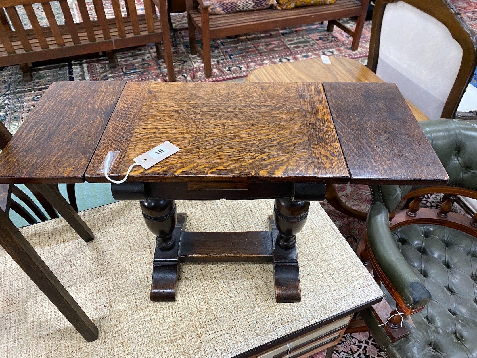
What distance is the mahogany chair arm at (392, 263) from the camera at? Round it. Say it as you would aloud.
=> ninety centimetres
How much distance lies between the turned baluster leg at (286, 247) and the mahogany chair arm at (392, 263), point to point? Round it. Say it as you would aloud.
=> twenty-five centimetres
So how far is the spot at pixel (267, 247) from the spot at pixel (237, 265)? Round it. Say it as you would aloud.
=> nine centimetres
